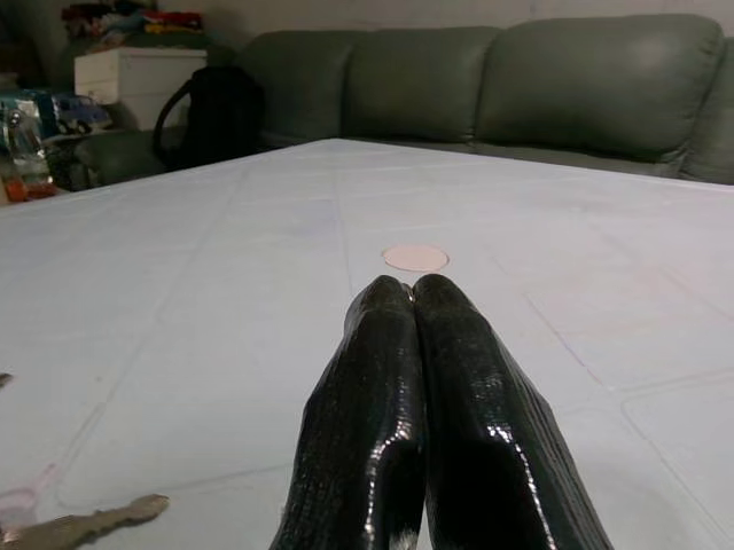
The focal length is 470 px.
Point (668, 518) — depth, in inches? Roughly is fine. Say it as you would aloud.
Six inches.
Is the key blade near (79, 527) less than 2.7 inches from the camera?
No.
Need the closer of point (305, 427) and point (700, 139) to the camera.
Point (305, 427).
